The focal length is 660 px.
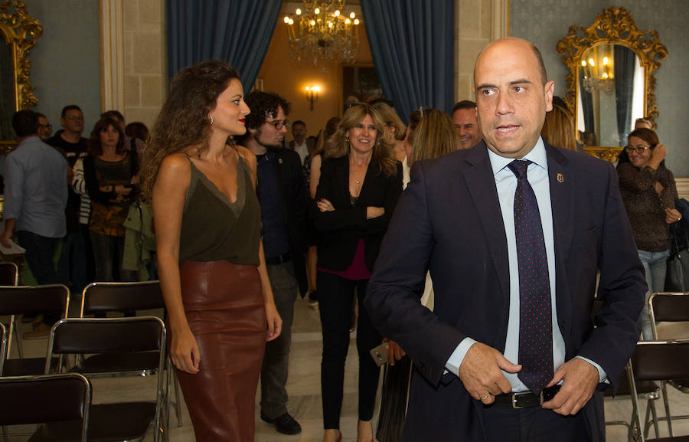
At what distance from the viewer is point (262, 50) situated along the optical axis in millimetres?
6824

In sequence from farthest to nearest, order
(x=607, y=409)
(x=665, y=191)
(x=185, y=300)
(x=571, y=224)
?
(x=665, y=191) > (x=607, y=409) > (x=185, y=300) > (x=571, y=224)

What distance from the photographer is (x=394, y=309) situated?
1392 millimetres

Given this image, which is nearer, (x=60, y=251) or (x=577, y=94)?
(x=60, y=251)

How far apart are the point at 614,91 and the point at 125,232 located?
17.7 ft

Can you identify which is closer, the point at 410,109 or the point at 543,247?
the point at 543,247

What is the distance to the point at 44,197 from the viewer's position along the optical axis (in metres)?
5.21

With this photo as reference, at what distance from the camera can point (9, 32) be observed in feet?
20.6

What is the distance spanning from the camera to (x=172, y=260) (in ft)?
7.08

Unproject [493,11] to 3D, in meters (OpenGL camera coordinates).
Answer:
(1.54, 2.16, -6.87)

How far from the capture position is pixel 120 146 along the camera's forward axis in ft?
17.9

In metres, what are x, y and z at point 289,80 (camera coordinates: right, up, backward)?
(-1.09, 2.79, -13.20)

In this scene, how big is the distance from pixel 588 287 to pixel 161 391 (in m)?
1.93

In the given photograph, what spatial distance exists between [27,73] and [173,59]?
1374mm

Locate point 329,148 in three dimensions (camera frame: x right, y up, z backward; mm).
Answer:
(-75, 367, -3348)

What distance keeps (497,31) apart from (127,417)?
561cm

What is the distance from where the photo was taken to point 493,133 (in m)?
1.43

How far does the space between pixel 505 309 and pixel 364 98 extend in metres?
3.04

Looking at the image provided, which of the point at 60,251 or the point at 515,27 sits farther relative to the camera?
the point at 515,27

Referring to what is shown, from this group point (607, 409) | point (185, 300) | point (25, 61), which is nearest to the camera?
point (185, 300)

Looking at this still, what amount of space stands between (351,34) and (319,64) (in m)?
4.40

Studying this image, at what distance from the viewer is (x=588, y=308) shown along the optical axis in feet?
4.72

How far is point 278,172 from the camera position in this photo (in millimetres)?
3252
